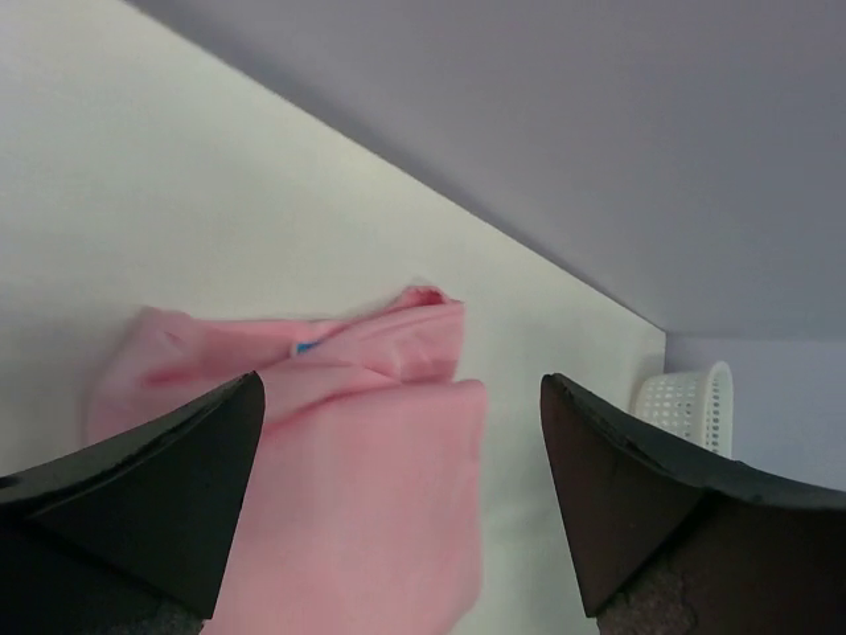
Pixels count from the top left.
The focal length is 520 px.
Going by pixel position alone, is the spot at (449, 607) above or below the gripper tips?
The spot at (449, 607) appears below the gripper tips in the frame.

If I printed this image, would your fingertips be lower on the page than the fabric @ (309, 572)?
No.

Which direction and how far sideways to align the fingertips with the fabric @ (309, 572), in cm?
Probably 5.3 centimetres to the left.

